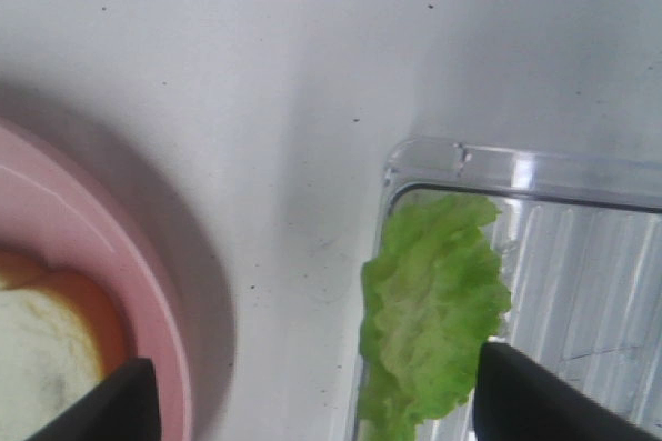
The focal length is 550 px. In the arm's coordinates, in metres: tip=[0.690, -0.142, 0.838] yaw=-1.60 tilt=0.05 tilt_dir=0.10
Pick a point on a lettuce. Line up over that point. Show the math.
Lettuce: at (435, 299)
Spot straight below the gripper: (302, 246)
Offset right in the picture ≈ 0.048 m
Offset up in the picture ≈ -0.014 m
Picture right, in the arm's axes = (cos(yaw), sin(yaw)) = (cos(-1.60), sin(-1.60)) = (-0.029, -1.000)
Picture up, in the arm's axes = (-sin(yaw), cos(yaw)) = (1.000, -0.029)
Move = offset right × picture right + offset up × picture up = 0.048 × (-0.029, -1.000) + (-0.014) × (1.000, -0.029) = (-0.015, -0.048) m
Target = tip + move = (0.690, -0.142) + (-0.015, -0.048) = (0.675, -0.190) m
Length of the move = √((-0.015)² + (-0.048)²) = 0.050 m
Lined up before moving (within 0.02 m)? 0.050 ≥ 0.02, so no
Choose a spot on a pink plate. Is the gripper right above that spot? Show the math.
Pink plate: at (21, 197)
Spot straight below the gripper: (302, 246)
Offset right in the picture ≈ -0.103 m
Offset up in the picture ≈ 0.018 m
Picture right, in the arm's axes = (cos(yaw), sin(yaw)) = (cos(-1.60), sin(-1.60)) = (-0.029, -1.000)
Picture up, in the arm's axes = (-sin(yaw), cos(yaw)) = (1.000, -0.029)
Move = offset right × picture right + offset up × picture up = -0.103 × (-0.029, -1.000) + 0.018 × (1.000, -0.029) = (0.021, 0.102) m
Target = tip + move = (0.690, -0.142) + (0.021, 0.102) = (0.711, -0.040) m
Length of the move = √(0.021² + 0.102²) = 0.104 m
Lined up (within 0.02 m)? 0.104 ≥ 0.02, so no
